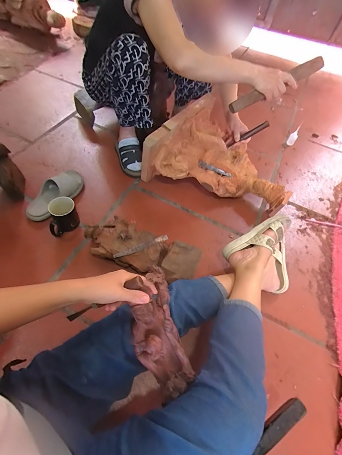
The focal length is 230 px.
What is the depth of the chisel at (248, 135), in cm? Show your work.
Opposite edges: (227, 147), (269, 122)
Real size parallel to the image plane ≈ 18.7 cm
Size in pixels = √((269 - 227)² + (147 - 122)²) = 49 px
Depth = focal length × real size / size in pixels = 230 × 18.7 / 49 = 87.8 cm
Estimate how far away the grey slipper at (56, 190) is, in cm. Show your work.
Opposite edges: (26, 216), (80, 174)
Real size parallel to the image plane ≈ 25.4 cm
Size in pixels = √((80 - 26)² + (216 - 174)²) = 68 px
Depth = focal length × real size / size in pixels = 230 × 25.4 / 68 = 85.9 cm
